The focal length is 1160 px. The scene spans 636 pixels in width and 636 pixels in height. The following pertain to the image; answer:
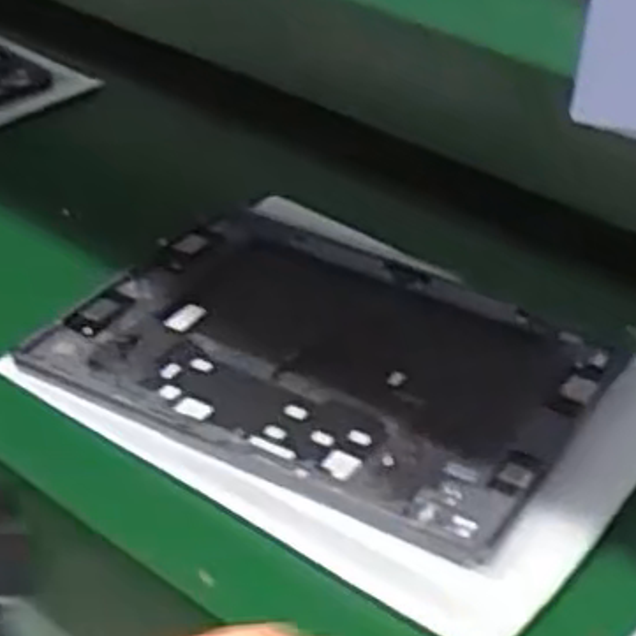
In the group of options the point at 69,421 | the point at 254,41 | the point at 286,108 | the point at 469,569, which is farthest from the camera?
the point at 254,41

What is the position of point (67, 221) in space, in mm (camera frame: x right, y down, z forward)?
(-138, -53, 661)

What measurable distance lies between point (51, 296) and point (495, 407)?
0.232 meters

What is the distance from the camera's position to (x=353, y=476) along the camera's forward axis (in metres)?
0.495

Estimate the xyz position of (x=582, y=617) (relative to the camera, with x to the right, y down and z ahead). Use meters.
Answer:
(0.101, 0.114, 0.429)

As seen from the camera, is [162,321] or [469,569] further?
[162,321]

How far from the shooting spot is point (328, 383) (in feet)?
1.790

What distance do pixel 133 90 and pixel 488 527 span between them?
44.9 cm

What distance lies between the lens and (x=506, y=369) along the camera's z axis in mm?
546

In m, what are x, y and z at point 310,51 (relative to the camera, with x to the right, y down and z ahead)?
(-0.005, -0.238, 1.065)

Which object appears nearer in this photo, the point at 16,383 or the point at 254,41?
the point at 16,383

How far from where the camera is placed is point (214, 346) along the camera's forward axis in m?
0.570

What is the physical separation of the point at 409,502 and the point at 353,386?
8.3 cm

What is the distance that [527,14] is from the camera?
0.901 m

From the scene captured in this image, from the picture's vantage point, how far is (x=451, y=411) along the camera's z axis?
0.525m

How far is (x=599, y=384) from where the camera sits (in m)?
0.535

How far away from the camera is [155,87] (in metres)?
0.794

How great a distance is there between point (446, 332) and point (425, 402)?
0.183 feet

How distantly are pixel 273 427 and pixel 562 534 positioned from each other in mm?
138

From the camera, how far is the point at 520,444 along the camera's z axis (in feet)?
1.662

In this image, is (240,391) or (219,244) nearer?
(240,391)

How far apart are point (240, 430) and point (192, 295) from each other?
11.0 centimetres

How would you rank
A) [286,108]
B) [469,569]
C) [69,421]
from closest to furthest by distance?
[469,569] → [69,421] → [286,108]
